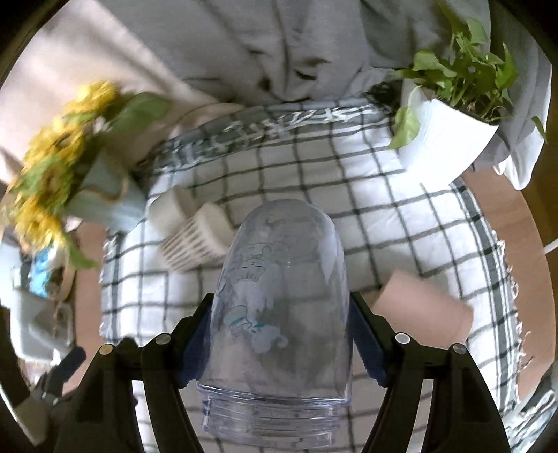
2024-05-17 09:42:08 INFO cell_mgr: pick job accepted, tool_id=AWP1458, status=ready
(1) Taking 700 mm as the threshold, is the spot at <389, 158> beyond it from the camera? Return JSON.
Solution: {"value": false}
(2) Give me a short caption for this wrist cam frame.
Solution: Gripper over a clear container on a table
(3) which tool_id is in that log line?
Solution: AWP1458
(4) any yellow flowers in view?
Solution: Yes, at the upper left
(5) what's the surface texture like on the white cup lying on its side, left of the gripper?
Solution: It has a raised, bumpy pattern around its outside.
